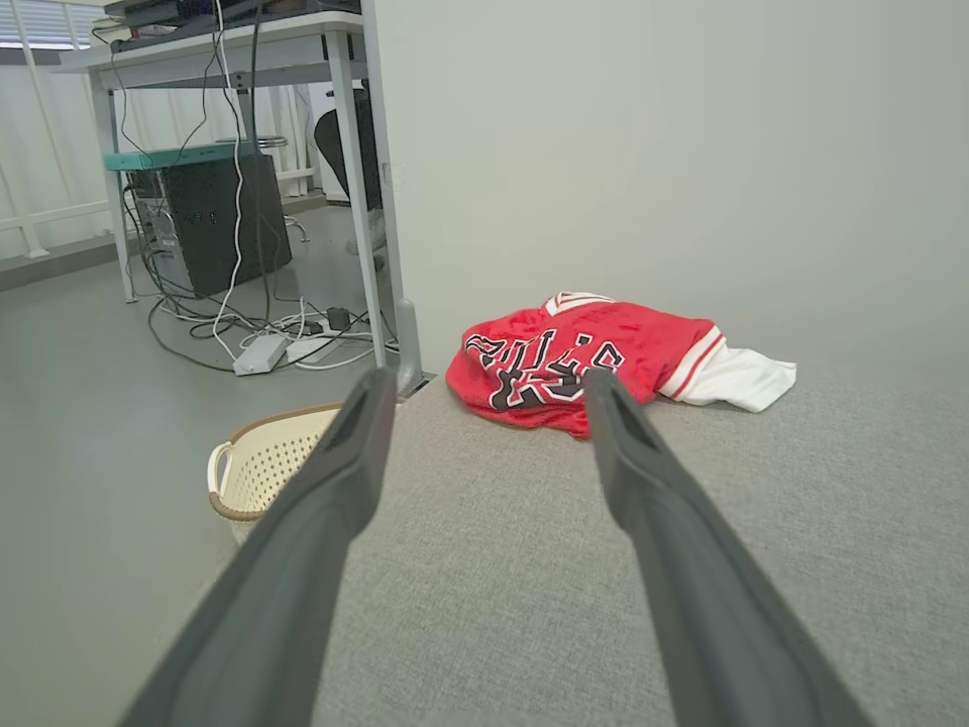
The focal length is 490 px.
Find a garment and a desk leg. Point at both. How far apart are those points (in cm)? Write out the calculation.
Garment: pixel (527, 356), depth ≈ 43.3 cm
Desk leg: pixel (338, 54), depth ≈ 108.0 cm
Gap across the image ≈ 77.1 cm
Depth gap = 108.0 - 43.3 = 64.7 cm
Straight-line distance = √(gap across the image² + depth gap²) = √(77.1² + 64.7²) = 100.7 cm
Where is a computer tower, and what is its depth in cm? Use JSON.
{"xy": [186, 193], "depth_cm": 179.8}
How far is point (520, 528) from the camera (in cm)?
28.6
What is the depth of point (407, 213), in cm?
97.2
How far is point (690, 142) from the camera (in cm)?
70.7
